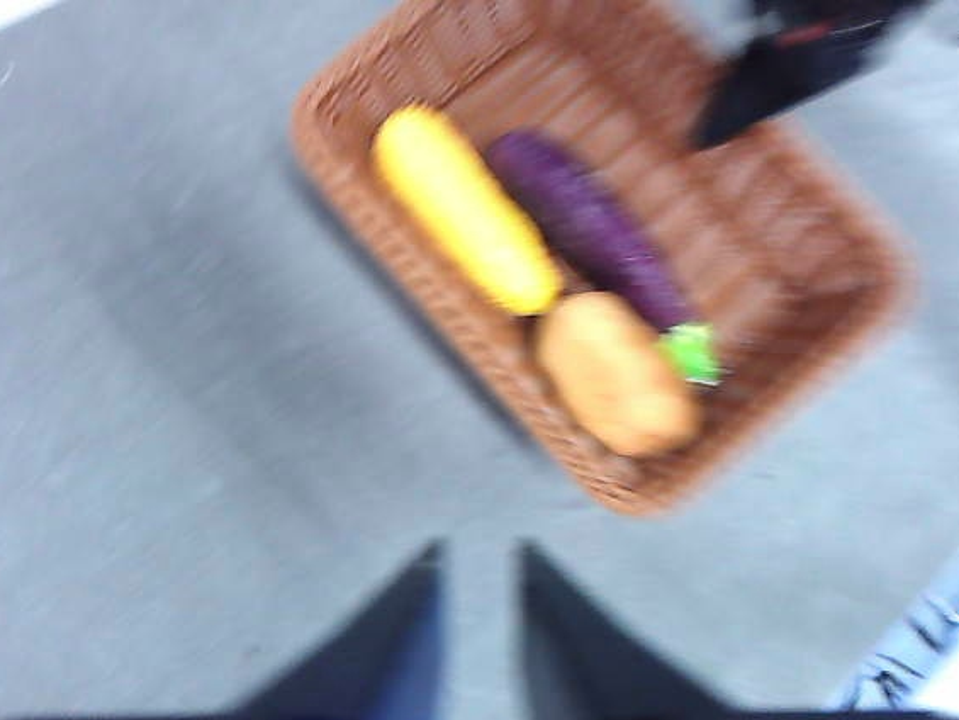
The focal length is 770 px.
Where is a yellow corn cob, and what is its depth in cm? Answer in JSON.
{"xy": [431, 168], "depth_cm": 49.8}
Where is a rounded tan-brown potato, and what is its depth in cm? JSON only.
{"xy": [616, 382], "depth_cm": 45.8}
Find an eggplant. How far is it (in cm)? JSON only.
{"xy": [576, 211], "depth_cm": 49.6}
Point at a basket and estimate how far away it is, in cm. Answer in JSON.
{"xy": [779, 255], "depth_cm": 53.4}
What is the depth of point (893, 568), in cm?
50.7
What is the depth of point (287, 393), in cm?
52.0
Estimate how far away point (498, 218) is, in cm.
49.2
